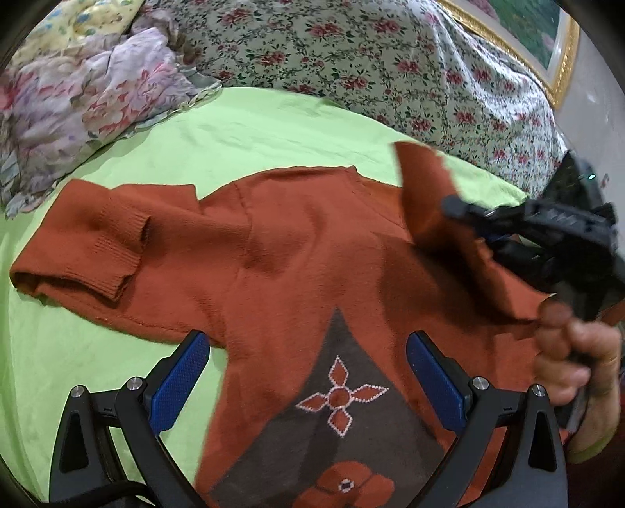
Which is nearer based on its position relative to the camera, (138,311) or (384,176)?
(138,311)

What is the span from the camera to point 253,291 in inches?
6.91

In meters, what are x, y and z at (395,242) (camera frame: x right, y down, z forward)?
(0.089, -0.018, 0.235)

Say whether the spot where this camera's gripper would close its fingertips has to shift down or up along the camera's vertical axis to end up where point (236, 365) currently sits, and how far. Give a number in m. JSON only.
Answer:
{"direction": "down", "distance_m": 0.031}

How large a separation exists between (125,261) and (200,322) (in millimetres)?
90

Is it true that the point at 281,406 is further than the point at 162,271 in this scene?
No

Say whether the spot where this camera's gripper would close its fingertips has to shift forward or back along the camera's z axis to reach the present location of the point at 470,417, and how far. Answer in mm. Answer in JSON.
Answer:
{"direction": "back", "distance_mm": 82}

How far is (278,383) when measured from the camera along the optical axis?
12.8 centimetres

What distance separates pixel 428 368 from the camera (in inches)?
3.24

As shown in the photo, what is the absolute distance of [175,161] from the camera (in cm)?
27.2

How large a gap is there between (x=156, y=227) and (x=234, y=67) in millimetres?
421

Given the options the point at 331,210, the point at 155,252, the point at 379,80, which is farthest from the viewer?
the point at 379,80

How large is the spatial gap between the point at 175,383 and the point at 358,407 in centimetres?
13.1

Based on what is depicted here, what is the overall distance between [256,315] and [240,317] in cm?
1.1

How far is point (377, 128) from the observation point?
43.4 cm

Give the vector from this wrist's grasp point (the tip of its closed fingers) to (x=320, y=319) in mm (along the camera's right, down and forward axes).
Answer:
(8, 7, 35)

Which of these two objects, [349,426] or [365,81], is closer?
[349,426]

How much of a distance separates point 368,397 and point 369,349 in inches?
1.57

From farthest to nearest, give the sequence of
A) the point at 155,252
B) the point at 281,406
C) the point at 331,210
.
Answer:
the point at 331,210 > the point at 155,252 > the point at 281,406

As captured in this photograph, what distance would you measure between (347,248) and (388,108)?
412mm

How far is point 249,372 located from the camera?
130mm

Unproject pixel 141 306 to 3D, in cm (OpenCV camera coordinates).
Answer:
(-13.4, 3.8, 15.6)

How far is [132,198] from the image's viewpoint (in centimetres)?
17.6

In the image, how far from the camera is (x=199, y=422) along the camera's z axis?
123mm

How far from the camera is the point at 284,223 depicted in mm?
214

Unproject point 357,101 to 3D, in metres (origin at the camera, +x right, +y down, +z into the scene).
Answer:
(0.105, -0.341, 0.425)

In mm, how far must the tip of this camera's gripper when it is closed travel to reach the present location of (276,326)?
32
